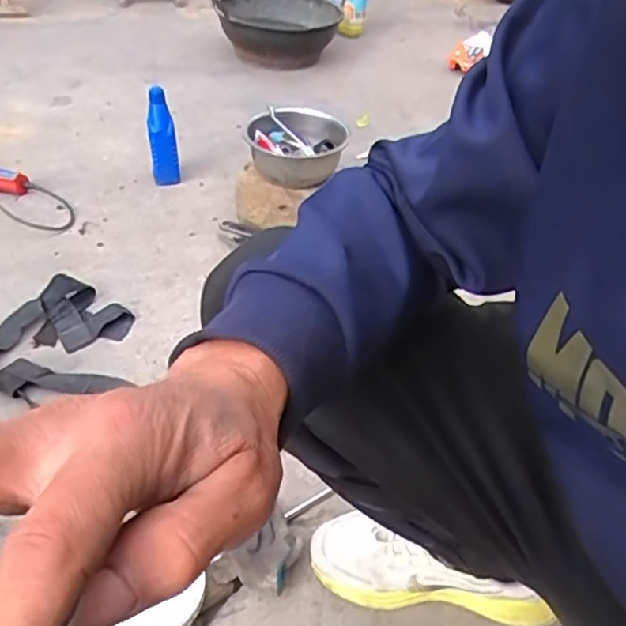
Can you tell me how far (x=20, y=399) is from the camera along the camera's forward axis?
83.0 centimetres

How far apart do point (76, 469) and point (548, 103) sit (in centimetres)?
24.5

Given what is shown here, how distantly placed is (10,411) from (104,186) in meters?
0.573

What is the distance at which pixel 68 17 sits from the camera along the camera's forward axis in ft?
6.549

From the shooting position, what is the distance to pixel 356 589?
66.1cm

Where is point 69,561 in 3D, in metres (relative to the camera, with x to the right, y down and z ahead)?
(-0.057, 0.058, 0.143)

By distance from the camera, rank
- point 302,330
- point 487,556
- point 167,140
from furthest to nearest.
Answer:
point 167,140, point 487,556, point 302,330

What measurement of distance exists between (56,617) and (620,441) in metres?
0.260

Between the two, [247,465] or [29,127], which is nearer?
[247,465]

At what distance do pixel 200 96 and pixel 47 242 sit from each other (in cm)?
69.5

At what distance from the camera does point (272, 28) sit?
177.1cm

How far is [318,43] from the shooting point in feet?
5.817

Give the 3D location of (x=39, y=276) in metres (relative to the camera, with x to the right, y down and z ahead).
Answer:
(-0.453, -0.061, 1.024)

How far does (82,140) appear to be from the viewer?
1.382 m

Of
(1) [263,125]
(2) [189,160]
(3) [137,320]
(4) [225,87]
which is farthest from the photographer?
(4) [225,87]

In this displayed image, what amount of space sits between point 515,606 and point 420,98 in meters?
1.361

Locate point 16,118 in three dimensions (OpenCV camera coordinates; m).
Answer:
(-0.676, -0.444, 1.406)

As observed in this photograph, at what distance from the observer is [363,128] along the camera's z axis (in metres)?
1.538

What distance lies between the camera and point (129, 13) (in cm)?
207.5

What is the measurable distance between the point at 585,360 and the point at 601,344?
12 mm

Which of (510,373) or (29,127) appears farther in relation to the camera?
(29,127)

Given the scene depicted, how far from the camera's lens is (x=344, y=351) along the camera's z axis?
31.2cm

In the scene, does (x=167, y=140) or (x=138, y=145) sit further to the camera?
(x=138, y=145)
